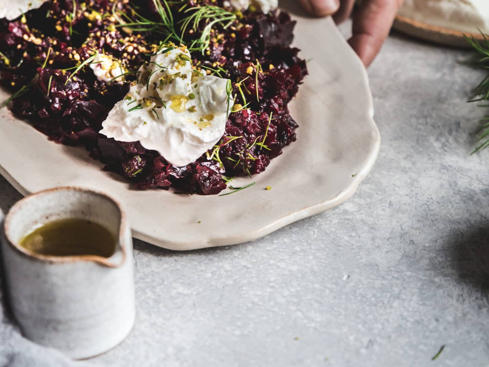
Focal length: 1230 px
Q: What's the distance from my viewpoint to the chopped beetroot?
A: about 0.67 m
Q: In terms of distance to the camera, which is greater: point x=444, y=159 or the small ceramic pitcher?
A: point x=444, y=159
Q: What's the distance from my viewpoint to point x=446, y=105?
A: about 0.73 m
Q: Please tell me the depth of point x=204, y=199 as seen from the camera.
A: about 0.60 m
